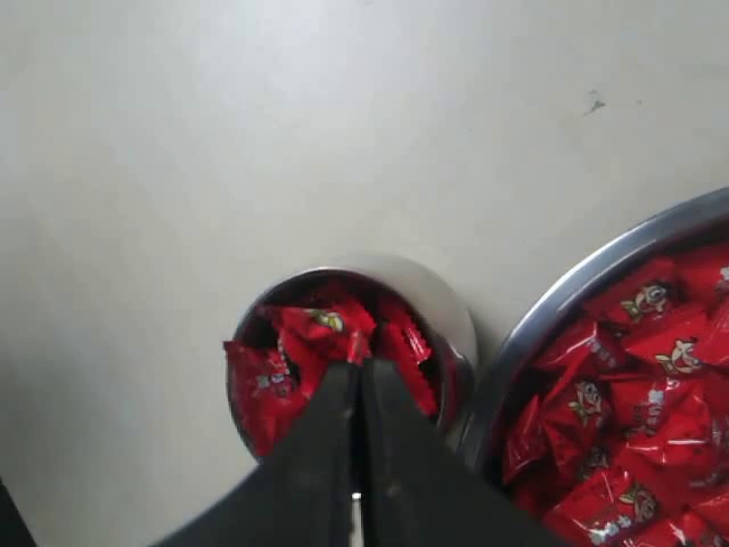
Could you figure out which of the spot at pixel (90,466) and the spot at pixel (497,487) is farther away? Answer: The spot at pixel (90,466) sits farther back.
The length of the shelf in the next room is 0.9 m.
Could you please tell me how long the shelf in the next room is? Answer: The shelf in the next room is 0.9 m long.
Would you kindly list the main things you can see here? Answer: Red wrapped packets, metal cup, large round metal container, dark gripper, pale surface
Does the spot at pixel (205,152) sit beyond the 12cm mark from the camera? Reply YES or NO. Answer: YES
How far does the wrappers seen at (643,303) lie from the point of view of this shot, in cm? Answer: The camera is 18.9cm from the wrappers seen at (643,303).
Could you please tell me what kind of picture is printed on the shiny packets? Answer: A cartoon face
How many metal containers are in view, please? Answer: There are two metal containers.
